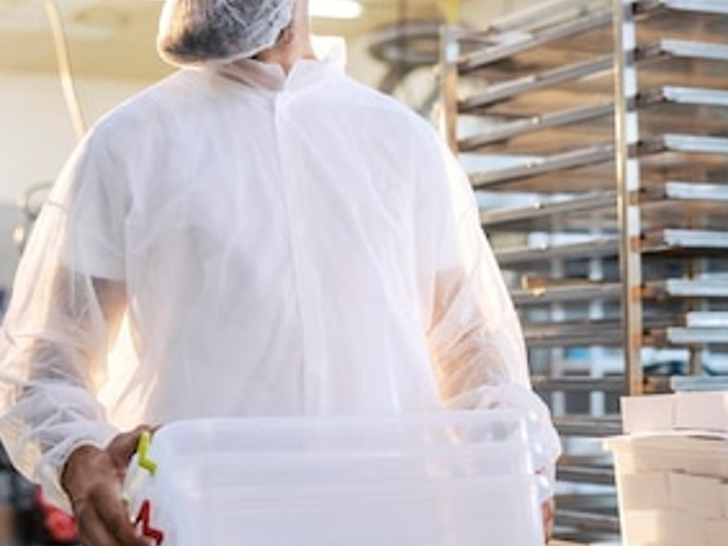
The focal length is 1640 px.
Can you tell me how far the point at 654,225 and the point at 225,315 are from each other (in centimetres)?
115

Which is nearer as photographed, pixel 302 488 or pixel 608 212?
pixel 302 488

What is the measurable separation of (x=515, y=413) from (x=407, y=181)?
0.41 metres

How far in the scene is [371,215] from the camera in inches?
77.1

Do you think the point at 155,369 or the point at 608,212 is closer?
the point at 155,369

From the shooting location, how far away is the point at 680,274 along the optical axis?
2869mm

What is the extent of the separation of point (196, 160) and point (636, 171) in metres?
0.84

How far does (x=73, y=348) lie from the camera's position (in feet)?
6.23

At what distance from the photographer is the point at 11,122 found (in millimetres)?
13864

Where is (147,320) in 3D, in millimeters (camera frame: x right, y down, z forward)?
(-248, 55, 1881)

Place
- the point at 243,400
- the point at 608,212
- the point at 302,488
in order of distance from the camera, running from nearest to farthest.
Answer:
the point at 302,488, the point at 243,400, the point at 608,212

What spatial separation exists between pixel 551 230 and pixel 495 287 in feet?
3.01

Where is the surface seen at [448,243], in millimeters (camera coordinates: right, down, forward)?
(106, -37, 2066)

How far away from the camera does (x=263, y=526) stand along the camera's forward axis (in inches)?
60.1

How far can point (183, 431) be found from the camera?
1.53 m

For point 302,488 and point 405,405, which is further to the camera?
point 405,405

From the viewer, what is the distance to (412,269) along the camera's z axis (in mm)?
2014

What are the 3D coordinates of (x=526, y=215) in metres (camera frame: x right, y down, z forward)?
(0.27, -0.10, 2.76)

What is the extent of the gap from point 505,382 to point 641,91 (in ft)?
2.29

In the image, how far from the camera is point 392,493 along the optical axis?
1.60 meters

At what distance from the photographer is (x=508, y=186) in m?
2.83

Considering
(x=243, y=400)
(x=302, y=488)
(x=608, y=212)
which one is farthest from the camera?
(x=608, y=212)

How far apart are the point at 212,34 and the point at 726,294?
970mm
